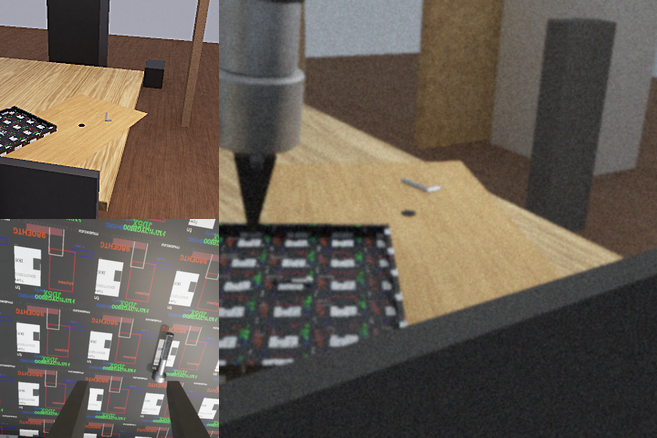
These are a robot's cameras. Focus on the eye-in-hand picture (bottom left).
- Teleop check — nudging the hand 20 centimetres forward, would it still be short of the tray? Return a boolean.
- False
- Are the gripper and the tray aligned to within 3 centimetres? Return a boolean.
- True
